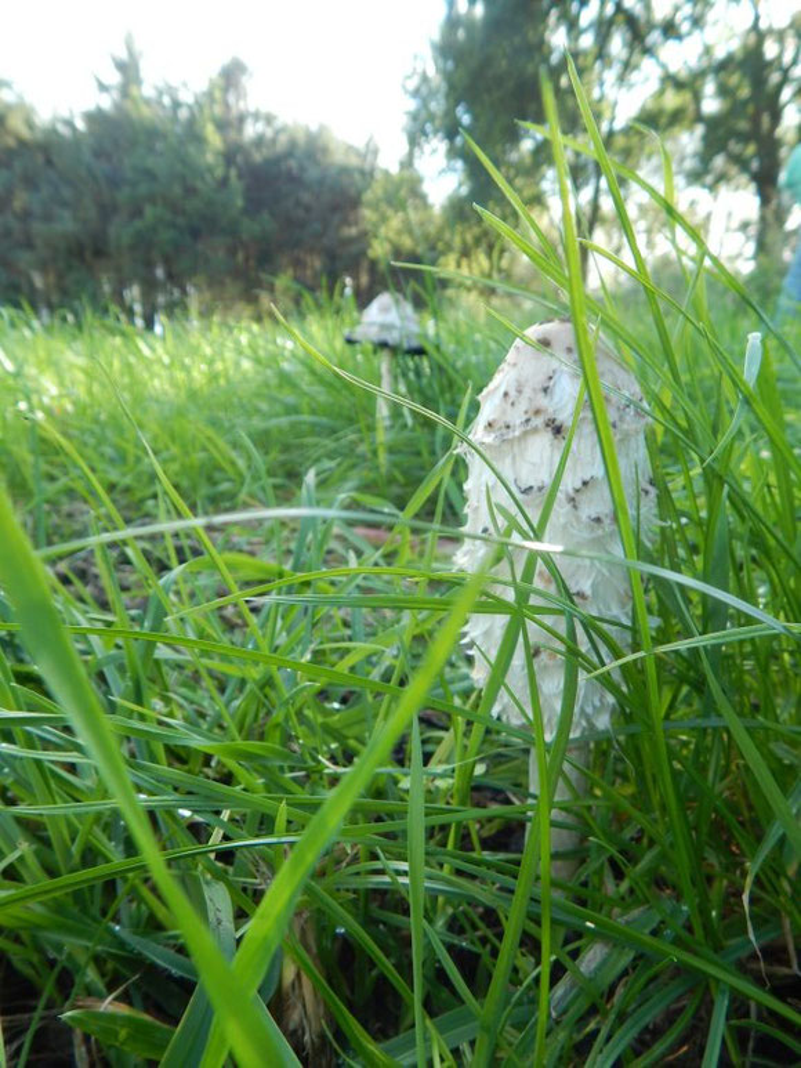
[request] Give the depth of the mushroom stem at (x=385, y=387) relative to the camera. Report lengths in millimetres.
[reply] About 911 millimetres.
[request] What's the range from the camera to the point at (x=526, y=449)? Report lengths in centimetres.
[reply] Maybe 40.2 centimetres.
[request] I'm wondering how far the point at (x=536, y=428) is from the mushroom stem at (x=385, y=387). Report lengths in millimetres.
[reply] About 528 millimetres.
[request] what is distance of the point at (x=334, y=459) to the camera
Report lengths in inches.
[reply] 30.5 inches.
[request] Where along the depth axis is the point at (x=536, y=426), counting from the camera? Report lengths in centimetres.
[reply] The camera is 39.7 centimetres from the point at (x=536, y=426).
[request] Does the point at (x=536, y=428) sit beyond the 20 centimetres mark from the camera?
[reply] Yep
